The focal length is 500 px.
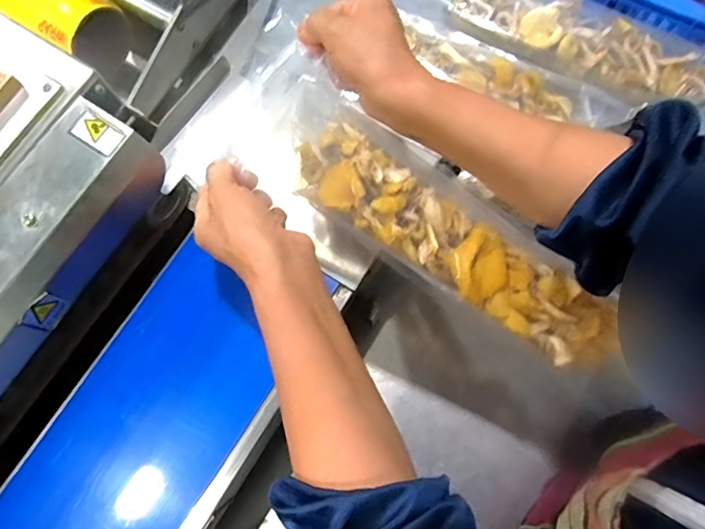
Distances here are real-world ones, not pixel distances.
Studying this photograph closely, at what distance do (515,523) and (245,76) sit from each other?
58.5cm

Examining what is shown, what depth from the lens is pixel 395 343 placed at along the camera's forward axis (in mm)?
551

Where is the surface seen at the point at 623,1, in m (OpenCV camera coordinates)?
(0.309, -0.300, 0.571)

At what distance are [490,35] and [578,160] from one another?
0.341 meters

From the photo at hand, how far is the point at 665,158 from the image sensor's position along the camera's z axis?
292 millimetres

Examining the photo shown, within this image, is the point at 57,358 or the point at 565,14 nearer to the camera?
the point at 57,358

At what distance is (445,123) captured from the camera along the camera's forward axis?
343mm

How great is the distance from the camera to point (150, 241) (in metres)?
0.453

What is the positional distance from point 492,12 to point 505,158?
34.0 cm

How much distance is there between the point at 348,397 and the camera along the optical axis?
0.309 m

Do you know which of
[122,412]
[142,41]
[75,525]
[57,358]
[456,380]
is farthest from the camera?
[122,412]

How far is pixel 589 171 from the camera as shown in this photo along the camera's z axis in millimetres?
327

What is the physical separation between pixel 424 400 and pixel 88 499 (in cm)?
60.5

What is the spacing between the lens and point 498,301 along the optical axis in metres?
0.384

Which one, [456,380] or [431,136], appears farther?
[456,380]

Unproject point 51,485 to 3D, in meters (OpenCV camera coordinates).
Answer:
(-0.455, 0.333, 0.755)

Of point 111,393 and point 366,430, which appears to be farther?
point 111,393

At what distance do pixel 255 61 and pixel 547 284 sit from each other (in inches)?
16.99

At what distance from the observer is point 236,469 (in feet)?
1.437

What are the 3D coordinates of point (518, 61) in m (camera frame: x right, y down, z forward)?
(0.199, -0.244, 0.600)

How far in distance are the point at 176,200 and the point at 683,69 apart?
1.817 feet

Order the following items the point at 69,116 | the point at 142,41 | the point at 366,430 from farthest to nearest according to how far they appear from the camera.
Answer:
the point at 142,41, the point at 69,116, the point at 366,430

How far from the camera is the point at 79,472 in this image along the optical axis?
0.803m
